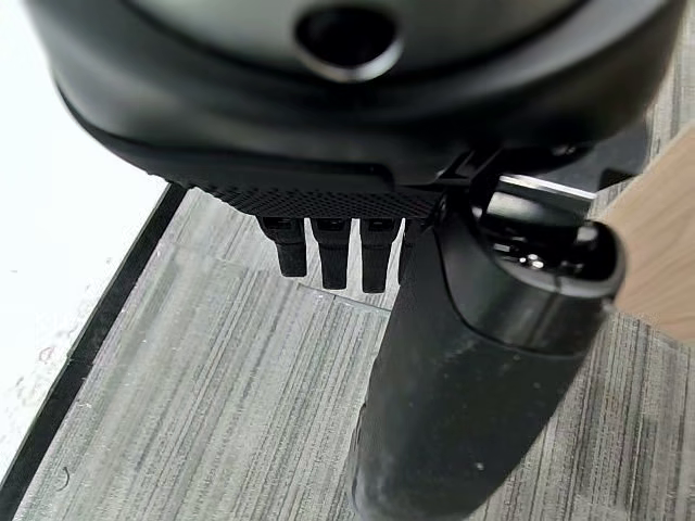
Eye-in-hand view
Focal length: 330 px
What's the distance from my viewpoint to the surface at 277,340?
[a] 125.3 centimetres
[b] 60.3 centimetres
b
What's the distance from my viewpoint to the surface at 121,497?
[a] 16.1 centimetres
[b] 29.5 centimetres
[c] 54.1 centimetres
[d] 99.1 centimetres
c
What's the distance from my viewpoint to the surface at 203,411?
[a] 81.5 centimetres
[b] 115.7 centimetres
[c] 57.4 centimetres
c
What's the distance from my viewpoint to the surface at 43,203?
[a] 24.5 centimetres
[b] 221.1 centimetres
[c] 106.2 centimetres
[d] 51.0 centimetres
d
